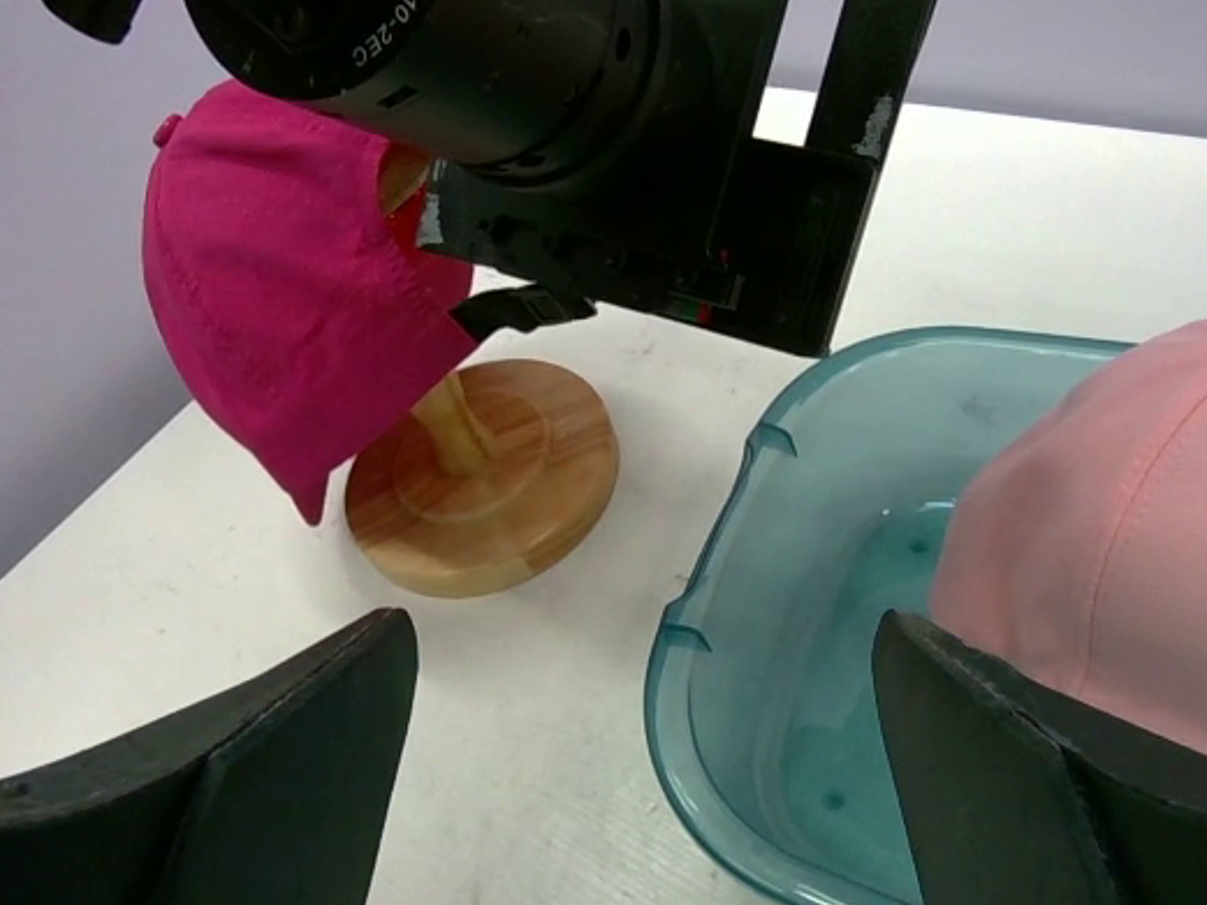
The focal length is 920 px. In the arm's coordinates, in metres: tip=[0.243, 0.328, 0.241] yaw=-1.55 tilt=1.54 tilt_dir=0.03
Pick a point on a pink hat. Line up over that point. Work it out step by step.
Pink hat: pixel (302, 308)
Spot straight below the gripper: (770, 887)
Gap right in the image ≈ -0.137 m
Gap up in the image ≈ 0.180 m
Image right, in the arm's axes = (cos(yaw), sin(yaw)) = (cos(-1.55), sin(-1.55)) = (0.021, -1.000)
Image up, in the arm's axes = (-sin(yaw), cos(yaw)) = (1.000, 0.021)
Move = gap right * image right + gap up * image up = -0.137 * (0.021, -1.000) + 0.180 * (1.000, 0.021) = (0.177, 0.141) m
Target = tip + move = (0.243, 0.328) + (0.177, 0.141) = (0.420, 0.469) m
Distance to move = sqrt(0.177^2 + 0.141^2) = 0.226 m
Lined up to begin with (within 0.02 m)? 0.226 >= 0.02, so no
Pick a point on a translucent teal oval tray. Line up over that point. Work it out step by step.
Translucent teal oval tray: pixel (825, 538)
Spot straight below the gripper: (770, 887)
Gap right in the image ≈ 0.031 m
Gap up in the image ≈ 0.168 m
Image right, in the arm's axes = (cos(yaw), sin(yaw)) = (cos(-1.55), sin(-1.55)) = (0.021, -1.000)
Image up, in the arm's axes = (-sin(yaw), cos(yaw)) = (1.000, 0.021)
Move = gap right * image right + gap up * image up = 0.031 * (0.021, -1.000) + 0.168 * (1.000, 0.021) = (0.169, -0.027) m
Target = tip + move = (0.243, 0.328) + (0.169, -0.027) = (0.412, 0.301) m
Distance to move = sqrt(0.169^2 + (-0.027)^2) = 0.171 m
Lined up to begin with (within 0.02 m)? 0.171 >= 0.02, so no
